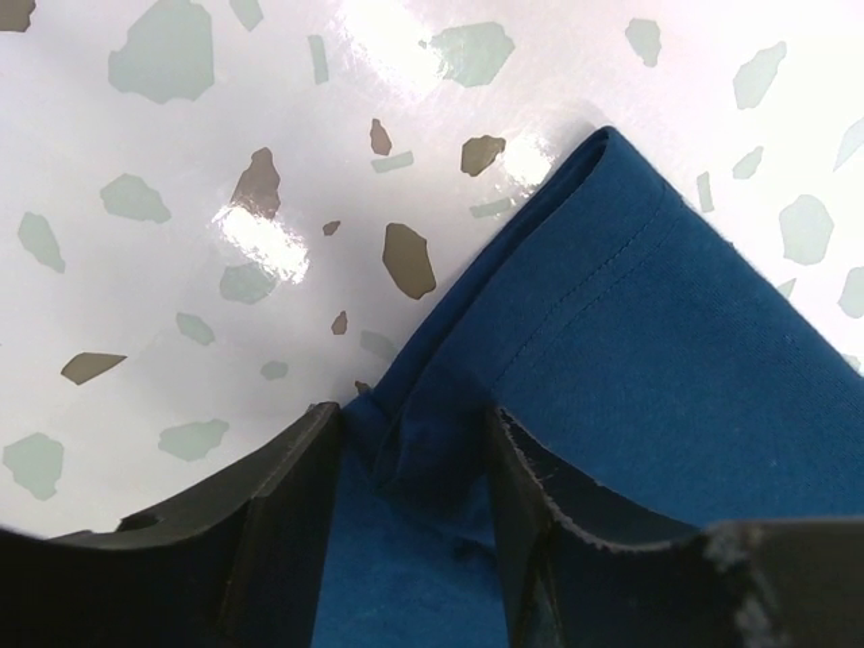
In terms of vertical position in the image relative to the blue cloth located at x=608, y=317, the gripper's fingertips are further down.
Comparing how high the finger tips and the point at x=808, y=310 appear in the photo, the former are lower.
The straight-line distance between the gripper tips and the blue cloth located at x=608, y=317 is 60 mm.
